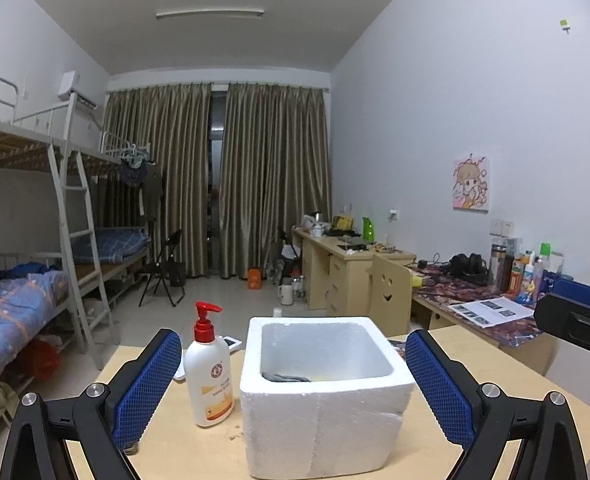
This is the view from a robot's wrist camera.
Prompt: The spot at pixel x=275, y=37 — depth in m? Roughly is fine. Format: JSON
Response: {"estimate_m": 2.7}

Prompt: How far away does the spot at pixel x=138, y=177 sit from the point where this was shot in m? Roughly is fine. Format: JSON
Response: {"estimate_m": 2.5}

Prompt: Estimate depth: the spot at pixel x=214, y=54. In m, please. Roughly is fine. Format: JSON
Response: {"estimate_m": 3.0}

